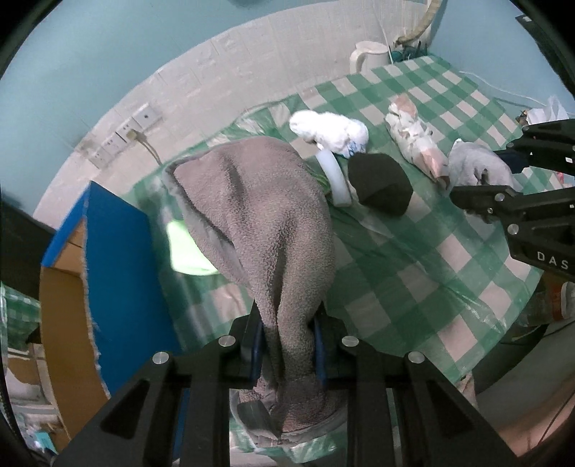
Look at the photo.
From the viewpoint of this photo, the green-checked table seen at (x=413, y=269) is 18.6 cm away.
From the viewpoint of this photo, the brown-grey fleece cloth seen at (x=266, y=215) is 11.2 cm away.
From the viewpoint of this photo, the blue cardboard box seen at (x=119, y=259) is 18.4 cm away.
From the viewpoint of this photo, the spot at pixel (x=144, y=304) is 19.0 cm away.
From the viewpoint of this photo, the spot at pixel (x=197, y=340) is 19.6 cm away.
From the viewpoint of this photo, the spot at pixel (x=329, y=429) is 7.9 cm away.
The z-distance from the camera to the spot at pixel (x=205, y=306) is 20.1 cm.
Along the camera's viewing axis, the spot at pixel (x=115, y=364) is 11.1 cm out.
